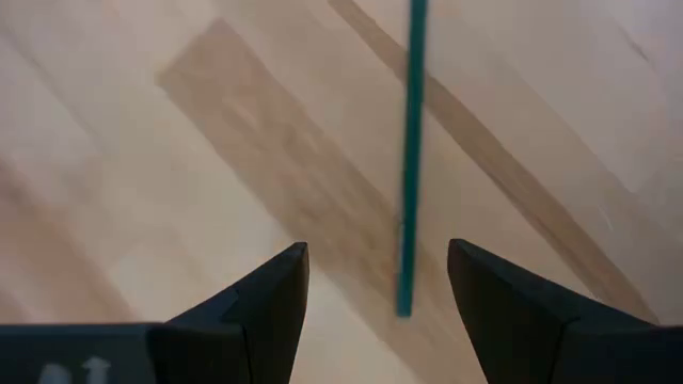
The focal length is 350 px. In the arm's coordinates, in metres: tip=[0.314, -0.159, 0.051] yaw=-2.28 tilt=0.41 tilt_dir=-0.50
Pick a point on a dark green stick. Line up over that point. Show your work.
Dark green stick: at (408, 160)
Going straight down, the gripper lands at: (377, 240)
Offset right in the image ~ 0.014 m
Offset up in the image ~ 0.039 m
Image right, in the arm's axes = (cos(yaw), sin(yaw)) = (cos(-2.28), sin(-2.28)) = (-0.651, -0.759)
Image up, in the arm's axes = (-sin(yaw), cos(yaw)) = (0.759, -0.651)
Move = offset right * image right + offset up * image up = 0.014 * (-0.651, -0.759) + 0.039 * (0.759, -0.651) = (0.020, -0.036) m
New position = tip + move = (0.314, -0.159) + (0.020, -0.036) = (0.334, -0.195) m
Distance to move = sqrt(0.020**2 + (-0.036)**2) = 0.041 m
Already lined up (within 0.02 m)? 0.041 >= 0.02, so no
